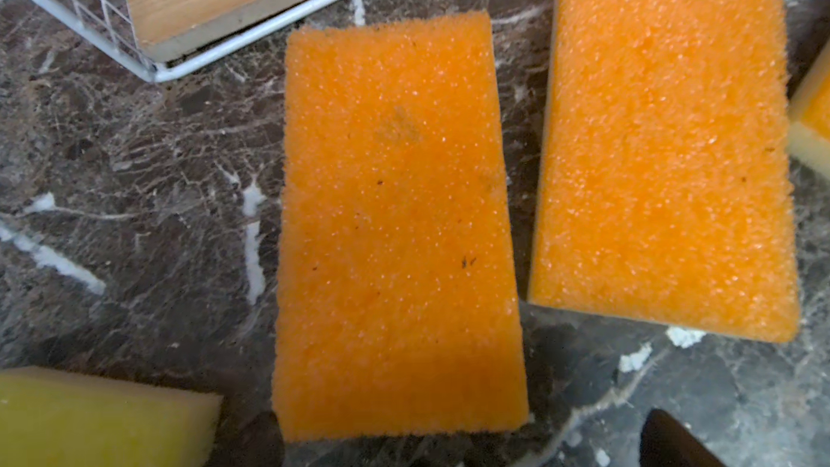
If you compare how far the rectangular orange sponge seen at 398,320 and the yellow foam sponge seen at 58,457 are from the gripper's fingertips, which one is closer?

rectangular orange sponge

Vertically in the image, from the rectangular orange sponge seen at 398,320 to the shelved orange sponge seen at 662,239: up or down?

up

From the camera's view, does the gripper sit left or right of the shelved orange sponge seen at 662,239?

left

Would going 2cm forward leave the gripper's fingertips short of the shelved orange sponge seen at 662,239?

yes

